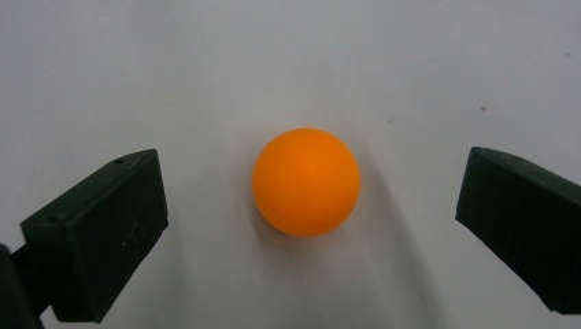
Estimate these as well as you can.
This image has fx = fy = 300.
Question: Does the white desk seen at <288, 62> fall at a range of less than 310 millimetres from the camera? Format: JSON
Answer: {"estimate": true}

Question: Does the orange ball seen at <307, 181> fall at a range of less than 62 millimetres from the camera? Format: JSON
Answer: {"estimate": false}

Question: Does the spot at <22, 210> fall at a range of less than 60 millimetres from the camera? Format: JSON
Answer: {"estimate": false}

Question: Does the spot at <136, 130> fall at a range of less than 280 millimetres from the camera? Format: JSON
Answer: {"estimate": true}

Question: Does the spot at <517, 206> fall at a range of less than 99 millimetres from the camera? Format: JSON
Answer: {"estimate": true}

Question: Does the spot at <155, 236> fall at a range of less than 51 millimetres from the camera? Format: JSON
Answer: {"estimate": false}

